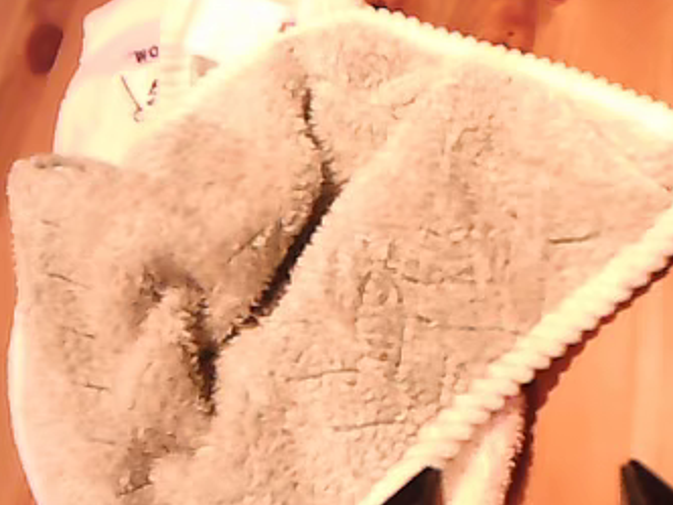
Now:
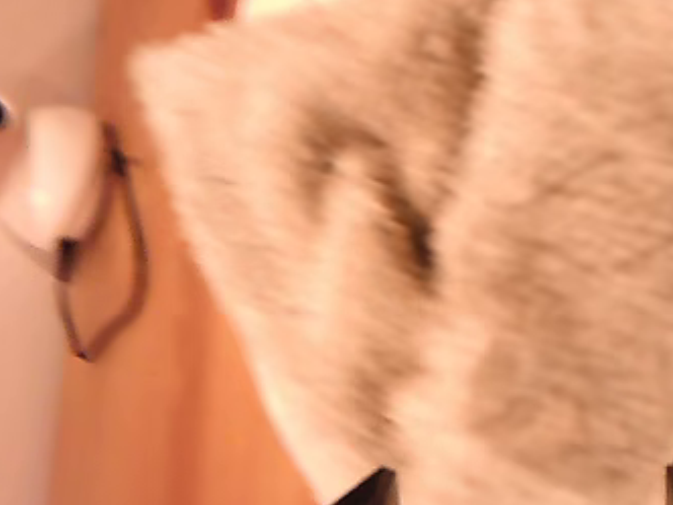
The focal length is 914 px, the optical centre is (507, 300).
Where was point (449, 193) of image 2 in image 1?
[238, 336]
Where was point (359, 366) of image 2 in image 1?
[139, 438]
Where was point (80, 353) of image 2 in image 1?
out of view
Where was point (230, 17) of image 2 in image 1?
[49, 77]
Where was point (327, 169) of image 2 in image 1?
[155, 298]
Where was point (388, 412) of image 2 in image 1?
[153, 476]
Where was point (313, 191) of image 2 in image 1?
[139, 309]
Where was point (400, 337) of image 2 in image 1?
[176, 426]
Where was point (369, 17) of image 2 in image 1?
[217, 210]
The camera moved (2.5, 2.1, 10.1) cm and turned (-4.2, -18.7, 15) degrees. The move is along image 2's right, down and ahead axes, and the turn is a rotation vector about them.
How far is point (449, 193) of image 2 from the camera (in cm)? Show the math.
In image 1: (238, 336)
Lens distortion: small
Corrected for the turn = (238, 336) rotated by (4.2, 18.7, -15) degrees = (550, 297)
Shift in y = 297 − 193 = 104 px
Pixels from centre = 297 − 300 = -3 px
Depth = (focal length × move down − pixels from centre × move ahead) / shift = (914 × 2.1 − (-3) × 10.1) / 104 = (1919.4 − (-30.3)) / 104 = 1949.7 / 104 = 18.7 cm
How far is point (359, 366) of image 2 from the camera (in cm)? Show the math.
In image 1: (139, 438)
Lens distortion: small
Corrected for the turn = (139, 438) rotated by (4.2, 18.7, -15) degrees = (490, 410)
Shift in x = 490 − 359 = 131 px
Pixels from centre = 490 − 507 = -17 px
Depth = (focal length × move right − pixels from centre × move ahead) / shift = (914 × 2.5 − (-17) × 10.1) / 131 = (2285 − (-171.7)) / 131 = 2456.7 / 131 = 18.8 cm
